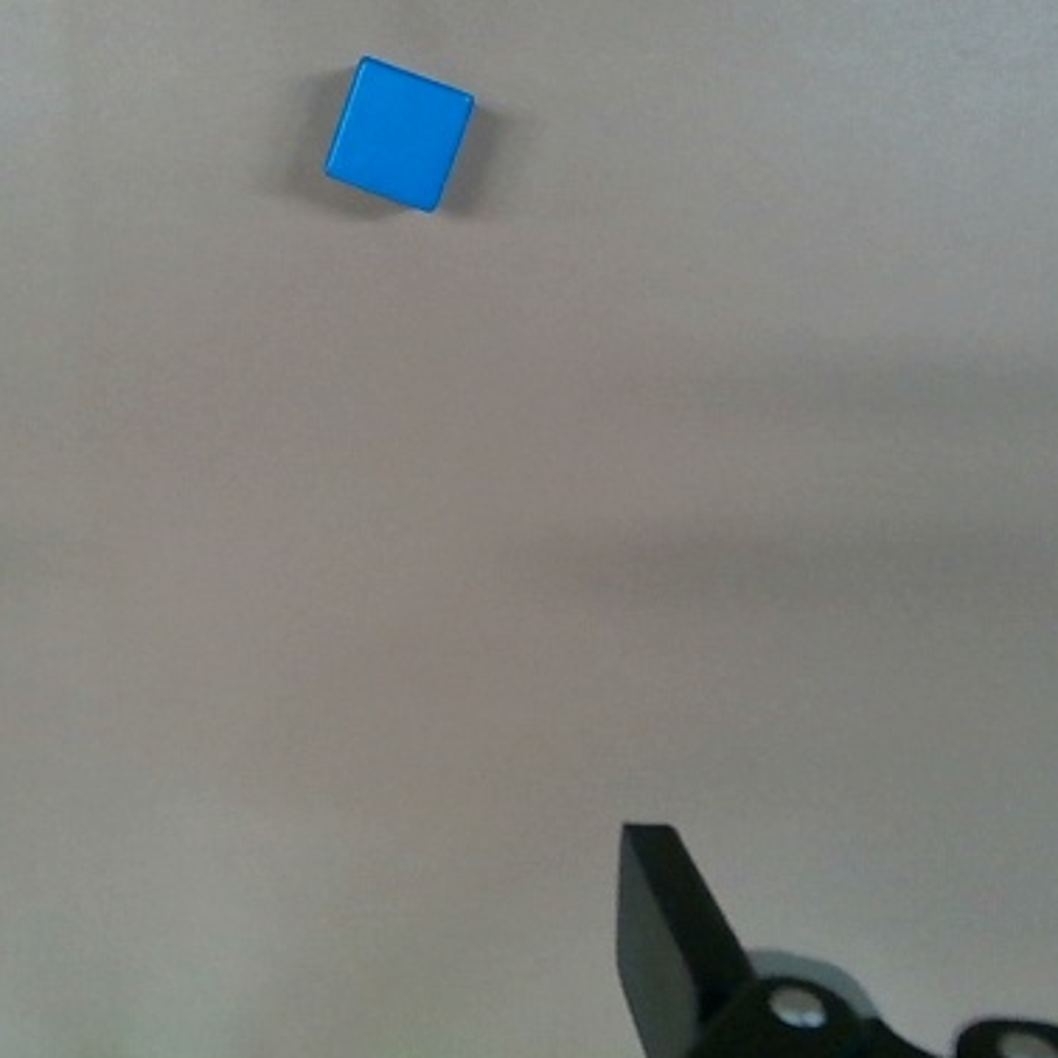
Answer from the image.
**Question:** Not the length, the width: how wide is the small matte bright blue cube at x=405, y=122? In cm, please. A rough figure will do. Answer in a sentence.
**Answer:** The physical width of the small matte bright blue cube at x=405, y=122 comes out to 5 cm.

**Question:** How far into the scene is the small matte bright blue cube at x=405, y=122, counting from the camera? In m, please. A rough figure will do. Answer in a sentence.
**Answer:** Measured from the camera, the small matte bright blue cube at x=405, y=122 is 0.44 m away.

